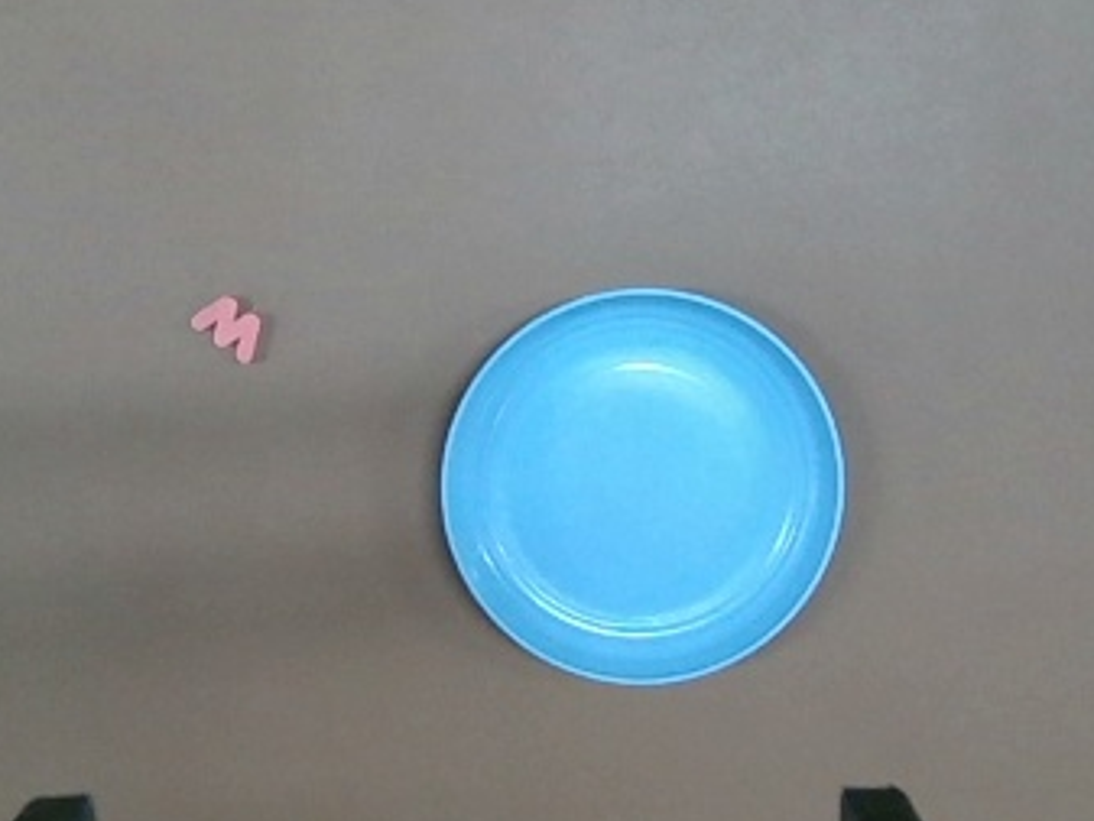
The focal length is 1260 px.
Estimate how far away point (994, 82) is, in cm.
61.9
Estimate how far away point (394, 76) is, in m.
0.619
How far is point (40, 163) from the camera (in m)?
0.624
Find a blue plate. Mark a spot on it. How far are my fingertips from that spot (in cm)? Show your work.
Where the fingertips would meet: at (473, 809), depth ≈ 16.4 cm
Blue plate: at (647, 459), depth ≈ 63.3 cm
Ahead = object depth - fingertip depth = 63.3 - 16.4 = 46.9 cm
Right of the fingertips ≈ 5.7 cm
Down from the fingertips ≈ -0.6 cm
Total distance = sqrt(ahead^2 + right^2 + down^2) = sqrt(46.9^2 + 5.7^2 + (-0.6)^2) = 47.2 cm
